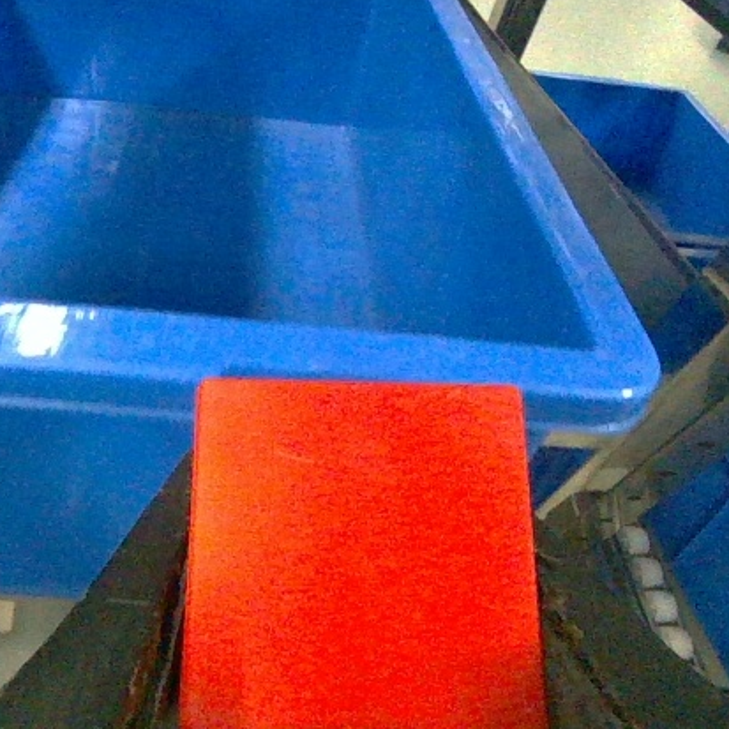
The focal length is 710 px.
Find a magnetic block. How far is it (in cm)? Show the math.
Location: (355, 551)
Edge pixels: (187, 553), (533, 553)
Apparent size = 533 − 187 = 346 px
Actual size ≈ 3.5 cm
Depth = focal length × actual size / apparent size = 710 × 3.5 / 346 = 7.2 cm
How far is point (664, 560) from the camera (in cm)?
68.4
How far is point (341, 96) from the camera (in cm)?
61.6
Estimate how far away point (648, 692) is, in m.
0.062
